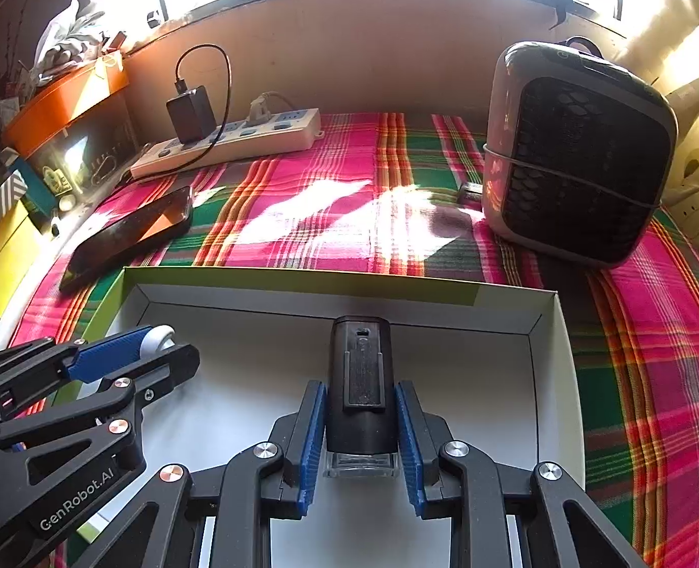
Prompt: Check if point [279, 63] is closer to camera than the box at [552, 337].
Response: Nope.

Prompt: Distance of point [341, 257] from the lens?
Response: 19.4cm.

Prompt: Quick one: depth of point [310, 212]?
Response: 22.5cm.

